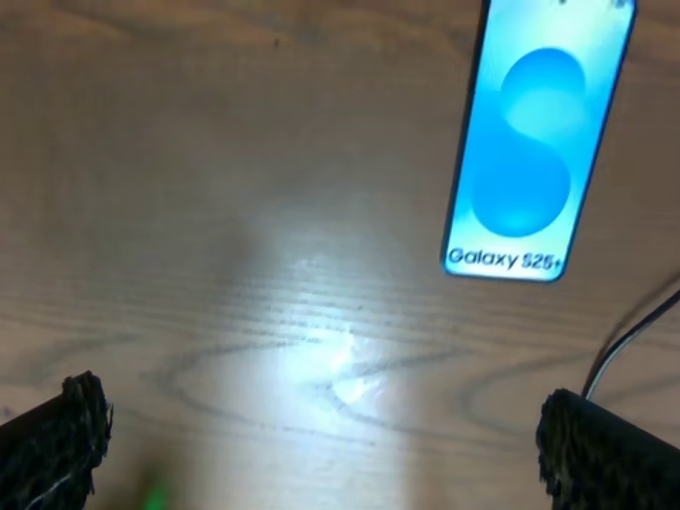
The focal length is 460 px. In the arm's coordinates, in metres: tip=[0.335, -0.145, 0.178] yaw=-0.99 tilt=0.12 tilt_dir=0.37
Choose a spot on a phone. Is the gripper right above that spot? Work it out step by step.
Phone: at (550, 41)
Going straight down, the gripper lands at: (313, 205)
Error right in the image ~ 0.121 m
Error up in the image ~ 0.089 m
Image right, in the arm's axes = (cos(yaw), sin(yaw)) = (cos(-0.99), sin(-0.99)) = (0.549, -0.836)
Image up, in the arm's axes = (-sin(yaw), cos(yaw)) = (0.836, 0.549)
Move = error right * image right + error up * image up = 0.121 * (0.549, -0.836) + 0.089 * (0.836, 0.549) = (0.141, -0.052) m
Goal = tip + move = (0.335, -0.145) + (0.141, -0.052) = (0.476, -0.197) m
Length of the move = sqrt(0.141**2 + (-0.052)**2) = 0.150 m
Lined up (within 0.02 m)? 0.150 >= 0.02, so no
